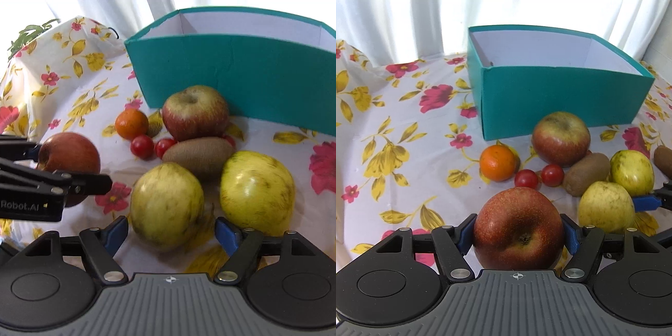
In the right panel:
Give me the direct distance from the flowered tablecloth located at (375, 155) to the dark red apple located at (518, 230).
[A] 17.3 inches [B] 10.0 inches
[B]

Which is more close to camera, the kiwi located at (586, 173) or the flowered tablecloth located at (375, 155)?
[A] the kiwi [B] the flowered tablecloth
[A]

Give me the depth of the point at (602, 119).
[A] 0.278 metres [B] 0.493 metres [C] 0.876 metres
[A]

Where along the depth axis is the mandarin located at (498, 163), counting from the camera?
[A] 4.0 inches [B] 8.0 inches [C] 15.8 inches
[B]

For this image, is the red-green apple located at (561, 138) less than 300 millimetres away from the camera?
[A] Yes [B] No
[A]

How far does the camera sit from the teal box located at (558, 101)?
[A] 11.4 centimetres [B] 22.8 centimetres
[B]

